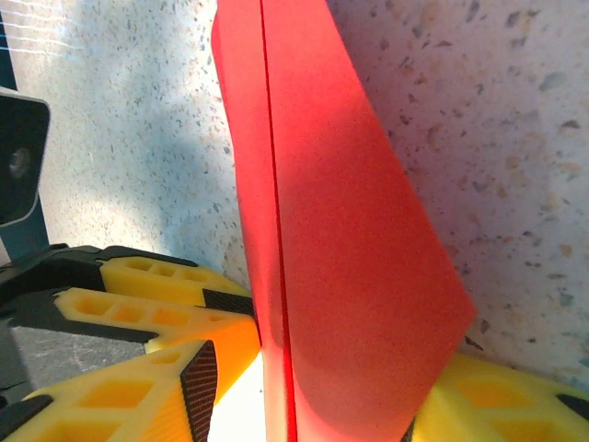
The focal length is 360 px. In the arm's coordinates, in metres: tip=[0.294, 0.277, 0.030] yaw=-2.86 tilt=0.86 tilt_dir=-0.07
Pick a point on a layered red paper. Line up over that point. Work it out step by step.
Layered red paper: at (364, 308)
Spot straight below the gripper: (302, 357)
Gap right in the picture ≈ 0.018 m
Gap up in the picture ≈ 0.019 m
Picture right, in the arm's axes = (cos(yaw), sin(yaw)) = (cos(-2.86), sin(-2.86)) = (-0.961, -0.278)
Picture up, in the arm's axes = (-sin(yaw), cos(yaw)) = (0.278, -0.961)
Move = gap right · picture right + gap up · picture up = 0.018 · (-0.961, -0.278) + 0.019 · (0.278, -0.961) = (-0.012, -0.023) m
Target = tip + move = (0.294, 0.277) + (-0.012, -0.023) = (0.282, 0.254) m
Length of the move = √((-0.012)² + (-0.023)²) = 0.026 m
Already lined up (within 0.02 m)? 0.026 ≥ 0.02, so no
